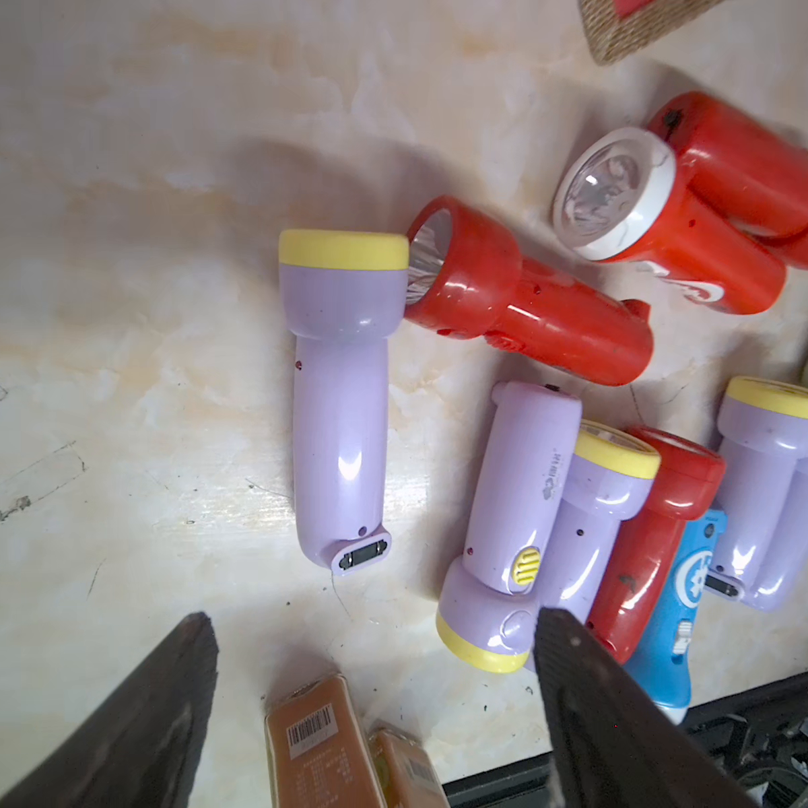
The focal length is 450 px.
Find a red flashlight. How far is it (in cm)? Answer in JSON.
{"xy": [484, 293], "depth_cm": 15.9}
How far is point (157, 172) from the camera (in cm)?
15.6
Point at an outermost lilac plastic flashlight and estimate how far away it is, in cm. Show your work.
Position in the image: (341, 271)
Edge pixels: (343, 231), (343, 574)
Size in pixels = 574 - 231 = 343 px
True size ~ 11.8 cm
Depth = focal length * true size / size in pixels = 450 * 11.8 / 343 = 15.5 cm
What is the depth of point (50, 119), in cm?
14.4
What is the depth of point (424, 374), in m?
0.209
